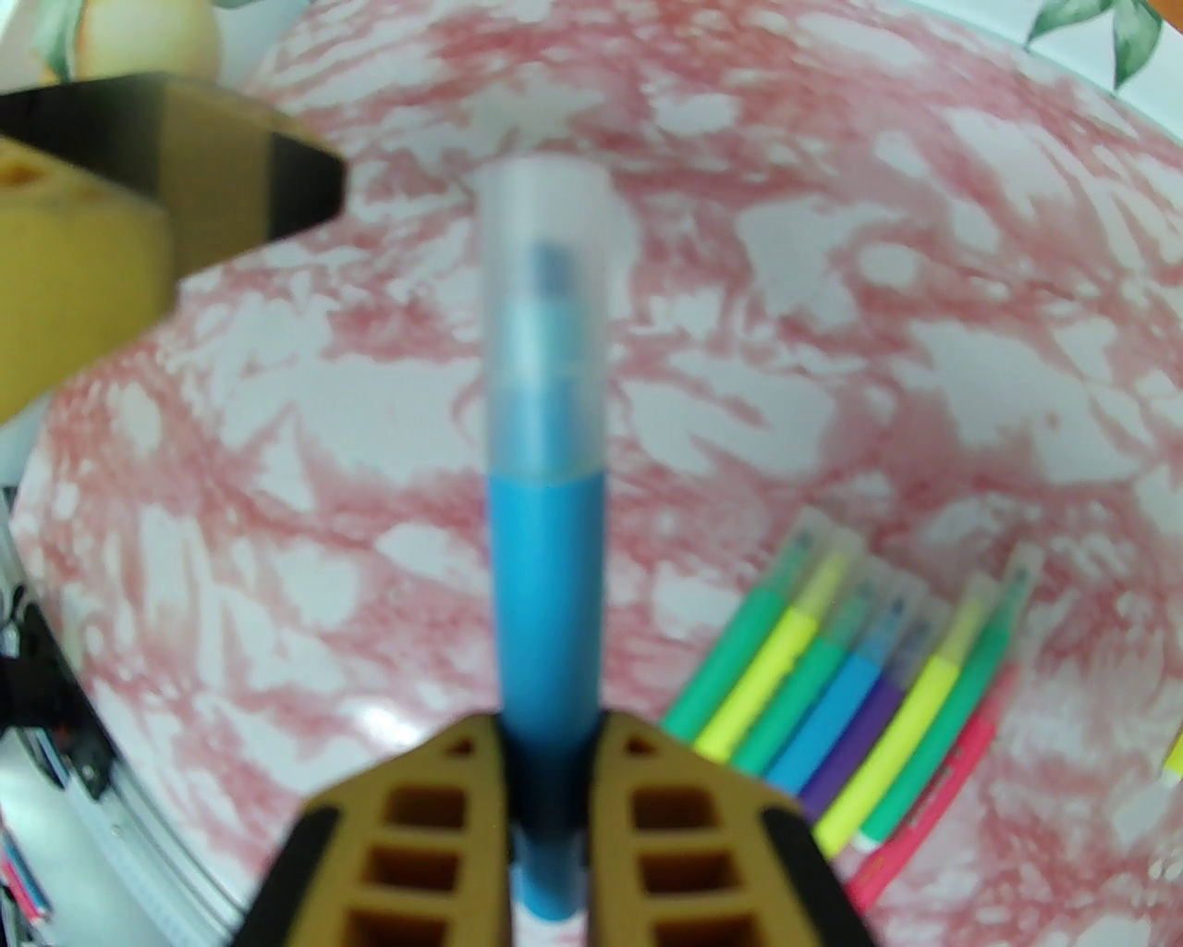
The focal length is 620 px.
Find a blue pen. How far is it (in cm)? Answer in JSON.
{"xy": [540, 205], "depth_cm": 6.1}
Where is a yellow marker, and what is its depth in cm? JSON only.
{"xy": [918, 711], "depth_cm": 17.6}
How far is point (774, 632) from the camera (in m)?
0.204
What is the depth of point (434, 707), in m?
0.249
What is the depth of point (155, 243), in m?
0.061
